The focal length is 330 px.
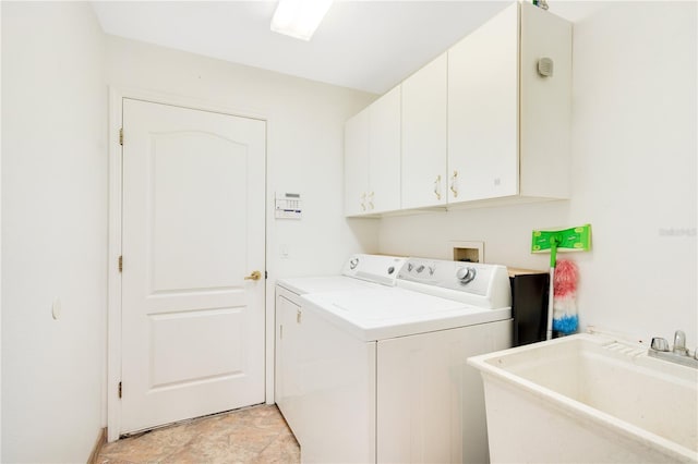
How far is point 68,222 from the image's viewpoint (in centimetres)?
139

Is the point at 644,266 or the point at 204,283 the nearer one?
the point at 644,266

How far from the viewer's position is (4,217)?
3.02ft

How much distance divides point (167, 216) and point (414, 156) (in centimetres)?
159

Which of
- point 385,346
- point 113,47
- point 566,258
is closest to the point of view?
point 385,346

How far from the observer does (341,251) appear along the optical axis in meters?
2.64

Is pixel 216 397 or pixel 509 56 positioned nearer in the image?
pixel 509 56

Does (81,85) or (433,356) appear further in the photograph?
(81,85)

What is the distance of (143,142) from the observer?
2.03m

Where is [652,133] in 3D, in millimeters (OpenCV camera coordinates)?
(1085, -352, 1164)

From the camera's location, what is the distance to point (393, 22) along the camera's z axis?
1.84 m

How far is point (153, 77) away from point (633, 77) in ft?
8.16

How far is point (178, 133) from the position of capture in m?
2.12

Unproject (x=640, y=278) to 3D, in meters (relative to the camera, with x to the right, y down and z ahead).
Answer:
(1.07, 0.17, 1.19)

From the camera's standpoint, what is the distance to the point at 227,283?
2240mm

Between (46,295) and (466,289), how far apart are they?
5.43 feet

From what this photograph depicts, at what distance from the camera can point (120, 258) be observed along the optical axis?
1.98m

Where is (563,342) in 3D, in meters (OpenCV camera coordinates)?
(0.81, 0.42, 1.24)

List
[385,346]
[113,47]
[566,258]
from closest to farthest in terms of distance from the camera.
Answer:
[385,346] < [566,258] < [113,47]

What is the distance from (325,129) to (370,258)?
110 centimetres

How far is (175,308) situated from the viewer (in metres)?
2.10

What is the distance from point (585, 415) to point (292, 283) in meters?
1.62

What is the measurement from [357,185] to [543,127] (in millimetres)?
1343
